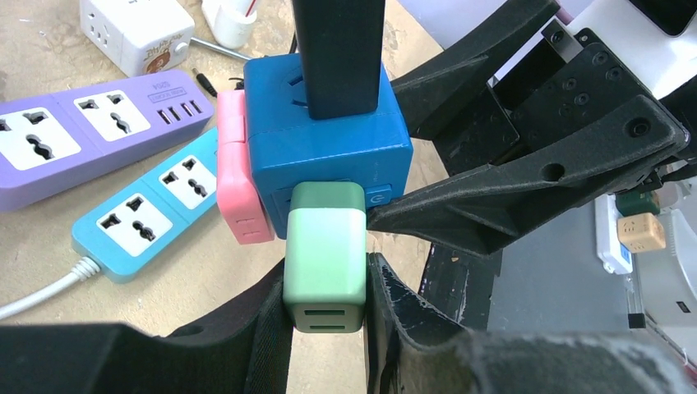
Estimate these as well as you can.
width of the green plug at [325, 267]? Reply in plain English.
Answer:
The breadth of the green plug at [325, 267] is about 1.0 inches.
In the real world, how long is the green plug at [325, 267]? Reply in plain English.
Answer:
Tip to tip, the green plug at [325, 267] measures about 2.1 inches.
